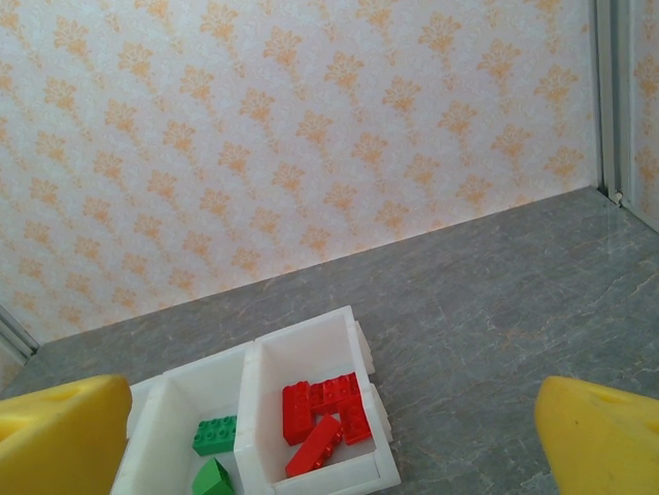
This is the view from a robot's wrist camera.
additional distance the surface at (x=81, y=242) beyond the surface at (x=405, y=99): 15.6 centimetres.
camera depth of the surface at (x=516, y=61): 57.1 centimetres.
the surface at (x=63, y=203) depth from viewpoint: 72.2 centimetres.
